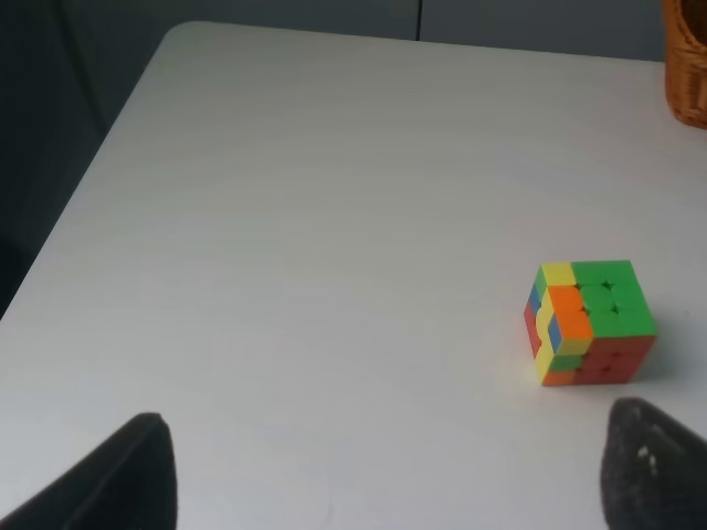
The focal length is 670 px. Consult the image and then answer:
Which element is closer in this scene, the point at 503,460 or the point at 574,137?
the point at 503,460

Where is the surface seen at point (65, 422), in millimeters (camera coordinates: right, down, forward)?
(-167, 87, 385)

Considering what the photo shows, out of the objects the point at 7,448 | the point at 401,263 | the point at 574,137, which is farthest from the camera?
the point at 574,137

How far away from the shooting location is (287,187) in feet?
1.663

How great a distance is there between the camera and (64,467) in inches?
14.56

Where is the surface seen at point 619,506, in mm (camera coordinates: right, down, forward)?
(38, 35, 99)

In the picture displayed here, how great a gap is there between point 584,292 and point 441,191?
0.155 metres

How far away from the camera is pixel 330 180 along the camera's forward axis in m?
0.514

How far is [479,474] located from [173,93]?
0.391 m

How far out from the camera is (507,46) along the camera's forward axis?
2.417ft

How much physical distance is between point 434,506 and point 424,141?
0.294 metres

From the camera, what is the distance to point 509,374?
0.421 metres

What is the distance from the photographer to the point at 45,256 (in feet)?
1.491

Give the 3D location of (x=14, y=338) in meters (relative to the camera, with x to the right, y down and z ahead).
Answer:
(-0.212, 0.043, 0.416)

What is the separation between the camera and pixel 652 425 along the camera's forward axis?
92 mm

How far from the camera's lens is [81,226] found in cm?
47.2

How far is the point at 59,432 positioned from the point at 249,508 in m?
0.118

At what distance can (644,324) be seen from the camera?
0.385 meters

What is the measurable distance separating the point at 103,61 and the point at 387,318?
1.719ft

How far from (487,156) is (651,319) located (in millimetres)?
205

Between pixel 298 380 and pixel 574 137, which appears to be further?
pixel 574 137

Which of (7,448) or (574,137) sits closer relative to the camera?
(7,448)

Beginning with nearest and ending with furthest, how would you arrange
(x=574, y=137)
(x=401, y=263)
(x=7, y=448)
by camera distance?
1. (x=7, y=448)
2. (x=401, y=263)
3. (x=574, y=137)
